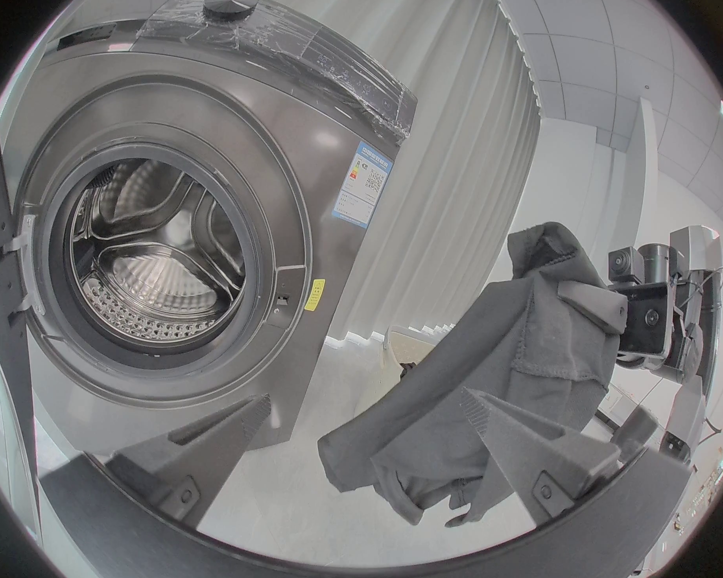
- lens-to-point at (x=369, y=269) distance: 95.7 cm
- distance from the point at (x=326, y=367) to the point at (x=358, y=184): 78.9 cm
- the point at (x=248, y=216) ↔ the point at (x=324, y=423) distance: 64.7 cm
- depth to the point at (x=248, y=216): 21.6 cm
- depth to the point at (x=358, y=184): 26.5 cm
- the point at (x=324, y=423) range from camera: 58.9 cm
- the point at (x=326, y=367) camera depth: 86.4 cm
